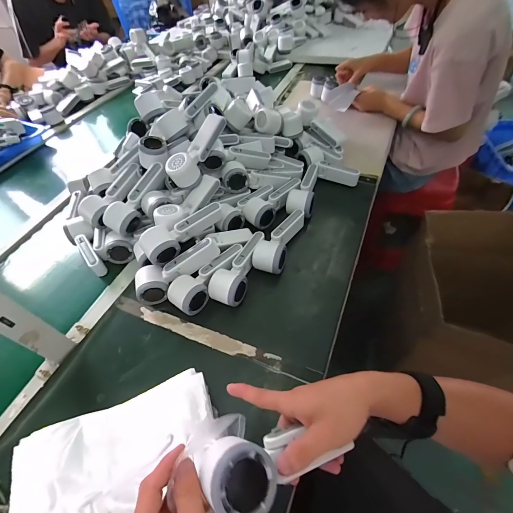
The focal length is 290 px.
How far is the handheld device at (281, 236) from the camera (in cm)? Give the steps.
Endpoints: (297, 209), (267, 272)
Real span: about 14.1 cm
Span in pixels = sqrt((297 - 267)^2 + (272 - 209)^2) = 70 px
Depth = focal length * real span / span in pixels = 290 * 14.1 / 70 = 58.4 cm
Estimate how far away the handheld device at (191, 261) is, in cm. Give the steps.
Endpoints: (135, 292), (220, 253)
Real span: about 17.3 cm
Span in pixels = sqrt((220 - 135)^2 + (292 - 253)^2) = 94 px
Depth = focal length * real span / span in pixels = 290 * 17.3 / 94 = 53.4 cm
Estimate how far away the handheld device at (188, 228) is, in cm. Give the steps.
Endpoints: (144, 254), (220, 207)
Real span: about 17.0 cm
Span in pixels = sqrt((220 - 144)^2 + (254 - 207)^2) = 89 px
Depth = focal length * real span / span in pixels = 290 * 17.0 / 89 = 55.4 cm
